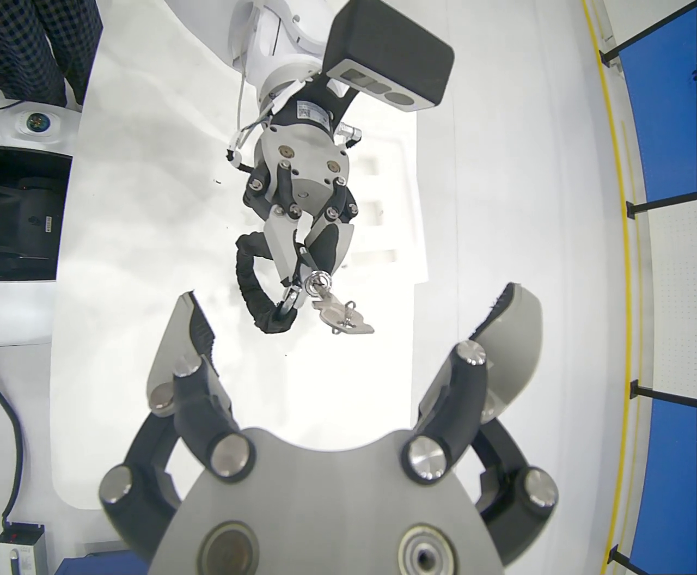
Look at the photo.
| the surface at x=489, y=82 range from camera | 1.33 m |
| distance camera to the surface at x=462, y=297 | 1.31 m |
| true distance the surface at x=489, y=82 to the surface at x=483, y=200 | 0.66 m |
